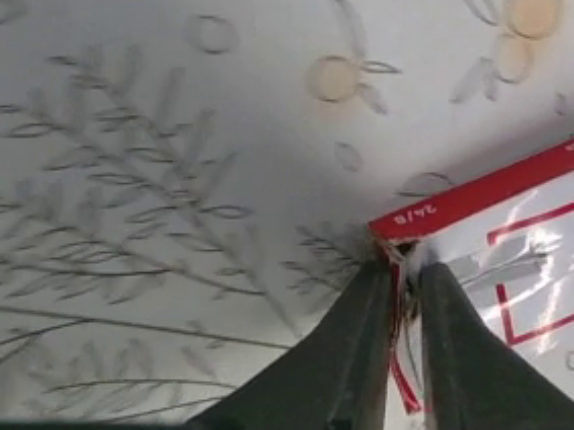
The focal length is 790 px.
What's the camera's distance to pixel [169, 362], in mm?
141 millimeters
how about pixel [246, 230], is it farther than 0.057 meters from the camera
yes
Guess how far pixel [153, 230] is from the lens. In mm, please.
131 millimeters
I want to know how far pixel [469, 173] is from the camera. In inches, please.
5.9 inches
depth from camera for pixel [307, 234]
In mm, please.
142 millimeters
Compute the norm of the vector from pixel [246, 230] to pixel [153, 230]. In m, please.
0.016 meters
